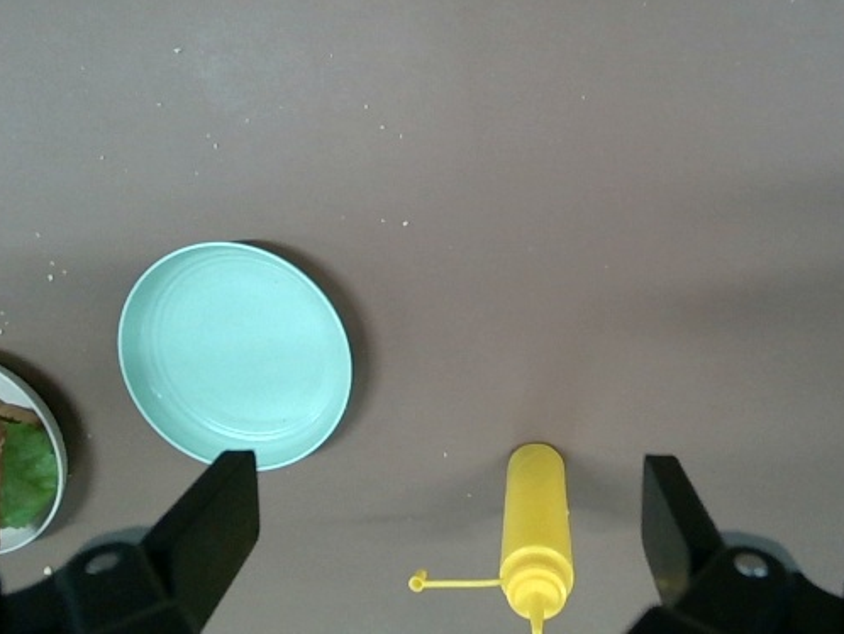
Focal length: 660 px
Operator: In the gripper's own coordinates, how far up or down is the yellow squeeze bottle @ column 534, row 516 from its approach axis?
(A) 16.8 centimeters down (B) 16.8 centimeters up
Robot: A
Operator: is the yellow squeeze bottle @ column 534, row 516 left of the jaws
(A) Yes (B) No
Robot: B
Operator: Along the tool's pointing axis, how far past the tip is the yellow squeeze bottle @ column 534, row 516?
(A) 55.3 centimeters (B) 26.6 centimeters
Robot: B
